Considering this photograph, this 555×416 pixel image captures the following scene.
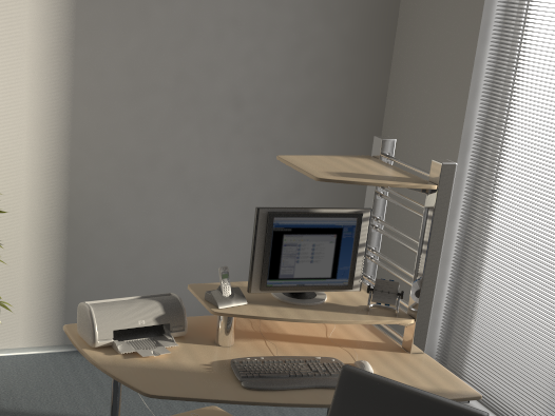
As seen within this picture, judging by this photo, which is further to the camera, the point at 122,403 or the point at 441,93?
the point at 441,93

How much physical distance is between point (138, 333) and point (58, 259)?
1.55 meters

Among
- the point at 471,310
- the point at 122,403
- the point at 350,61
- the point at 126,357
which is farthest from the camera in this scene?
the point at 350,61

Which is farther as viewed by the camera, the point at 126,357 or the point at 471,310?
the point at 471,310

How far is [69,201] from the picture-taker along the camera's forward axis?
5175 mm

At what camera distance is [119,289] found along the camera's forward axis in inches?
214

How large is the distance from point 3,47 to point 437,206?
7.91ft

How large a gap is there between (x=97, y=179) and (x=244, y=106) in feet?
3.12

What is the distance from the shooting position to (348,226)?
4.02 m

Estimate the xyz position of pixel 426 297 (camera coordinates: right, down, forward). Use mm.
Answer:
(625, 379, 3996)

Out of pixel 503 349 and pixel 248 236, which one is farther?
pixel 248 236

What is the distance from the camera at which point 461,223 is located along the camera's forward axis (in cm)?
526

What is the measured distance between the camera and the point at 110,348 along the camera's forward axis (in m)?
3.75

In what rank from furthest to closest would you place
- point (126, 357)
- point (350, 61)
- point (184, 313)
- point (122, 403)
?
point (350, 61) > point (122, 403) > point (184, 313) > point (126, 357)

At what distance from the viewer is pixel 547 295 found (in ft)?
15.3

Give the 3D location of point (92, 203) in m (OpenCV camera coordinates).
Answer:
(-1.05, -0.03, 5.24)

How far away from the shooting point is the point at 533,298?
476 centimetres

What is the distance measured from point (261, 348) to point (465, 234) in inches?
69.2

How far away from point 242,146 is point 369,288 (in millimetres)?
1754

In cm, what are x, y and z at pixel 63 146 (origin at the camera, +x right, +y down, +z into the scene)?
(-117, -34, 508)

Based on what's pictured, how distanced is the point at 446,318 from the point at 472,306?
0.77ft

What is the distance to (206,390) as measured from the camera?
348 cm

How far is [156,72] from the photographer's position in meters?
5.18
